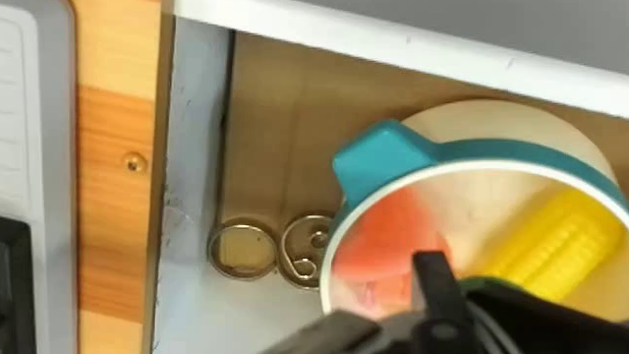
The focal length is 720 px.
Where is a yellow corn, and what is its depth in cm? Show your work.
Location: (559, 241)
Edge pixels: (518, 218), (581, 283)
Apparent size = √((581 - 518)² + (283 - 218)²) = 91 px
True size ≈ 3.8 cm
Depth = focal length × true size / apparent size = 720 × 3.8 / 91 = 30.1 cm
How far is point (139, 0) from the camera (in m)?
0.20
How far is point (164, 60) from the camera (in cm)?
21.6
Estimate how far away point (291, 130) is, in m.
0.31
